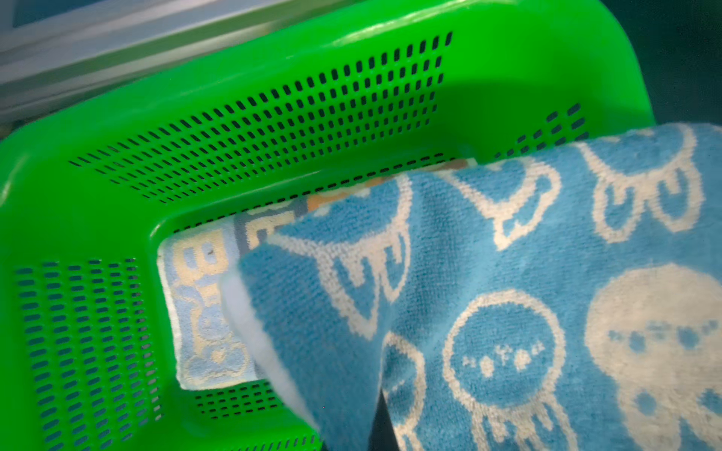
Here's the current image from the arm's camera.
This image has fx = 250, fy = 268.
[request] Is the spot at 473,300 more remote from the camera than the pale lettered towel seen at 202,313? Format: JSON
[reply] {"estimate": false}
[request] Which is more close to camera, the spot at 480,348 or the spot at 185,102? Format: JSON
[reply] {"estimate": "spot at 480,348"}
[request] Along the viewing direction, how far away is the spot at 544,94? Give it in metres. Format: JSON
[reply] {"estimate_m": 0.139}
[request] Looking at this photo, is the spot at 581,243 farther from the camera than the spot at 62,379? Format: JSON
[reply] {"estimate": false}
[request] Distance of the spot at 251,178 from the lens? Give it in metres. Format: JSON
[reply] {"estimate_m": 0.215}
